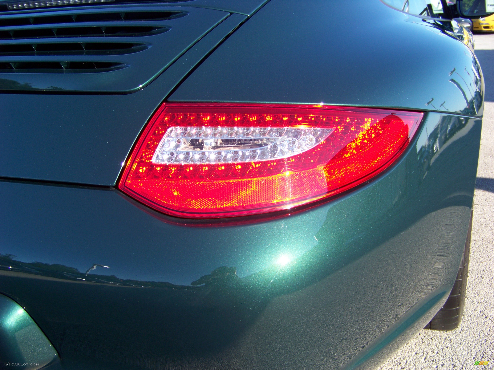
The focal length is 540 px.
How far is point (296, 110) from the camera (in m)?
0.843
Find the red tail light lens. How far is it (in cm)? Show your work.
Pixel: (259, 155)
Edges: (123, 172), (412, 135)
Span in pixels = √((412 - 123)² + (172 - 135)²) = 291 px
Actual span ≈ 45.5 cm
Distance from the camera = focal length · actual span / span in pixels = 540 · 45.5 / 291 = 84.4 cm
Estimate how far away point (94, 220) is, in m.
0.828
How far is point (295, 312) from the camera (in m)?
0.825
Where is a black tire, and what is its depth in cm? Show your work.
Pixel: (455, 295)
Edges: (443, 329), (472, 210)
Span in pixels = √((472 - 443)² + (329 - 210)²) = 122 px
Actual span ≈ 28.6 cm
Distance from the camera = focal length · actual span / span in pixels = 540 · 28.6 / 122 = 126.6 cm
